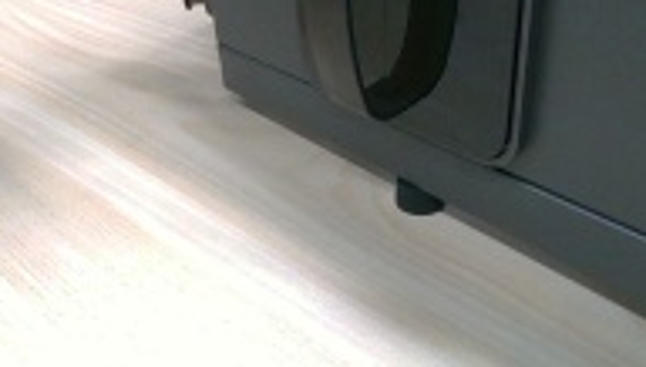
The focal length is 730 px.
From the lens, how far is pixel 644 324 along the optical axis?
0.637 ft

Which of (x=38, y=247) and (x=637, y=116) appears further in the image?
(x=38, y=247)

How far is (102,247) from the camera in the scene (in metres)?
0.226

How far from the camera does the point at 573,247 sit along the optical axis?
19.5 cm

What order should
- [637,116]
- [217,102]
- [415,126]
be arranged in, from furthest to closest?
1. [217,102]
2. [415,126]
3. [637,116]

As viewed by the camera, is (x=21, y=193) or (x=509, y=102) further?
(x=21, y=193)

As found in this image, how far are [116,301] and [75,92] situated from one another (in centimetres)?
13.9

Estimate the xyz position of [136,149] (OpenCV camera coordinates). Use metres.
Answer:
(-0.071, -0.013, 0.273)

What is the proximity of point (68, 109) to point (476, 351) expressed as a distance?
0.645 ft

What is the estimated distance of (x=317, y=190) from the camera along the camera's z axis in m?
0.247

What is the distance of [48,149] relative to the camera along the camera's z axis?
0.276 m

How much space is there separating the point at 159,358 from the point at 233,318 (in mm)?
23

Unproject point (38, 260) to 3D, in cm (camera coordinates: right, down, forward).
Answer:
(-8.8, 2.4, 22.2)

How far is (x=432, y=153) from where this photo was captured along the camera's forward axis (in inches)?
8.48

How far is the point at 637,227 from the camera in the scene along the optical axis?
6.97 inches

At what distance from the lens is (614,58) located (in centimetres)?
16.0

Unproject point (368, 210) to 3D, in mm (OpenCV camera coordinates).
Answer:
(14, 8, 236)

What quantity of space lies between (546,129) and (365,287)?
66mm

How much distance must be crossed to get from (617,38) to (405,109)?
0.060 m

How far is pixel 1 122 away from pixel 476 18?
0.209m

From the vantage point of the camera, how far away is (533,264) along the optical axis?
21.3 centimetres

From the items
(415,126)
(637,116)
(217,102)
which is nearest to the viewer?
(637,116)

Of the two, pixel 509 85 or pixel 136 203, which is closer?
pixel 509 85
